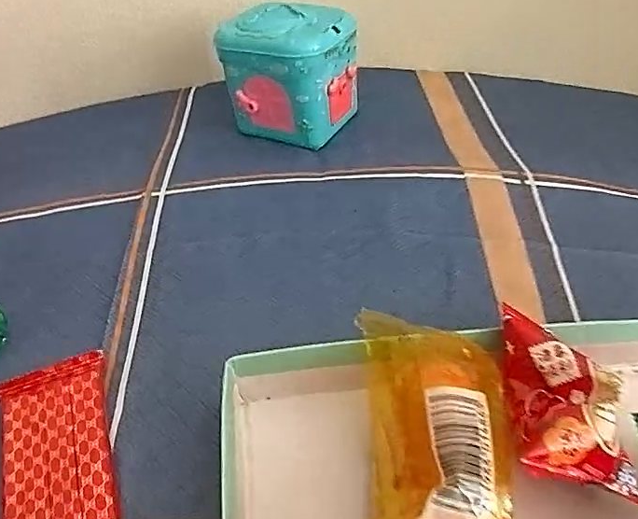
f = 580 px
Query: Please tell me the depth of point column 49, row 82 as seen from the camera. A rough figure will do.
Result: about 464mm
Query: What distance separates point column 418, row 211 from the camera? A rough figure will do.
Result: about 341mm
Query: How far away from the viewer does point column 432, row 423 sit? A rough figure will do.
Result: about 186mm
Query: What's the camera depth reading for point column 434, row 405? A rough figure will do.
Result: about 190mm
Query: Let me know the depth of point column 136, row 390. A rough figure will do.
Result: about 256mm
